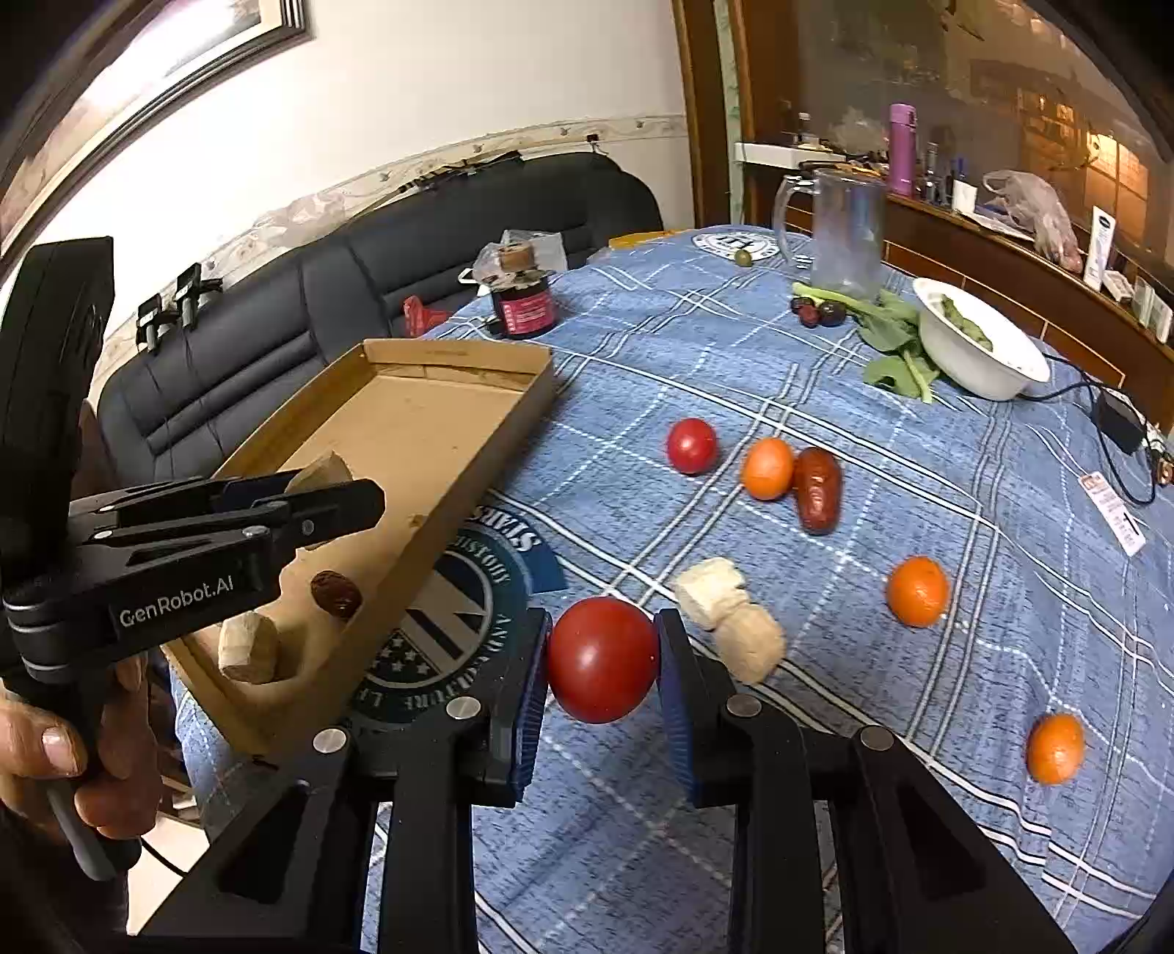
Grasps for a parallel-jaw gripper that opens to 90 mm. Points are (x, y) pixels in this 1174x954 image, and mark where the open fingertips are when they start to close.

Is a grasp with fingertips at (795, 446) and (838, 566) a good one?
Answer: Yes

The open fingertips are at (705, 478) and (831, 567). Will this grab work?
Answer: No

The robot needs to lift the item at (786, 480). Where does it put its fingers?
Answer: [[737, 453], [860, 530]]

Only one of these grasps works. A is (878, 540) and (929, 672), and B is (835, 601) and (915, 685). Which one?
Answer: A

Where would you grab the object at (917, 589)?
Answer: [[872, 563], [950, 636]]

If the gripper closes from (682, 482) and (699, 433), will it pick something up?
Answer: Yes

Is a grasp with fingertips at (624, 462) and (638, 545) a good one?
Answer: No

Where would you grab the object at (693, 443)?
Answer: [[647, 454], [734, 458]]

